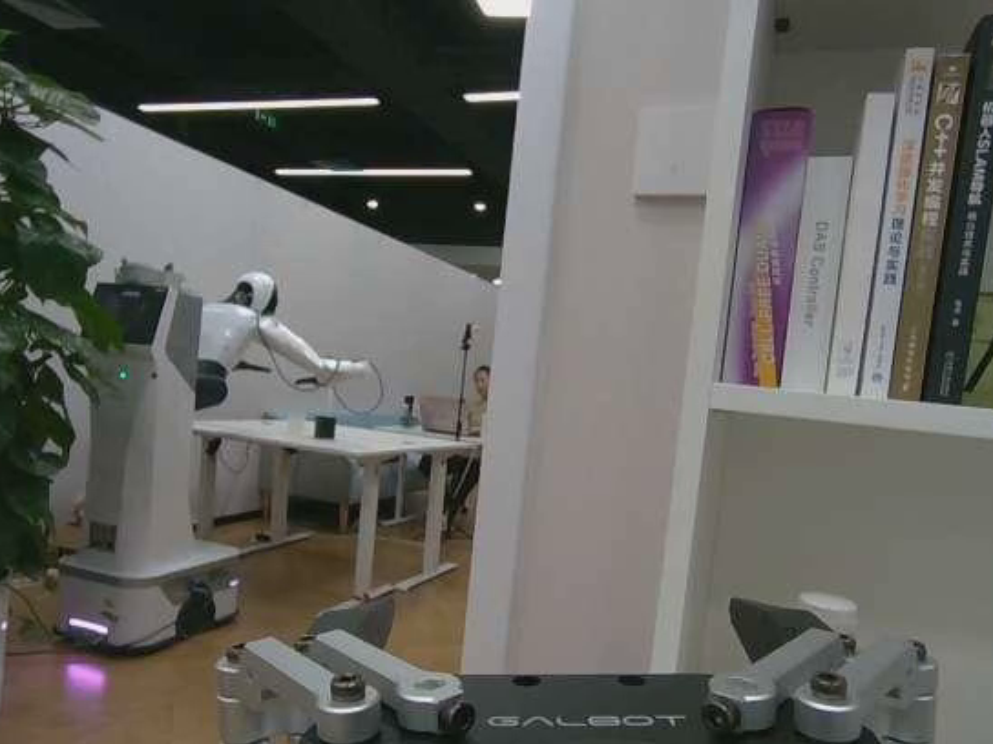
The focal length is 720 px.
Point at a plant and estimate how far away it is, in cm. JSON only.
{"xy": [19, 256], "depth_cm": 167.7}
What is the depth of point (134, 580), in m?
2.402
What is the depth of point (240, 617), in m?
2.969
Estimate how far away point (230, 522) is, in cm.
437.3
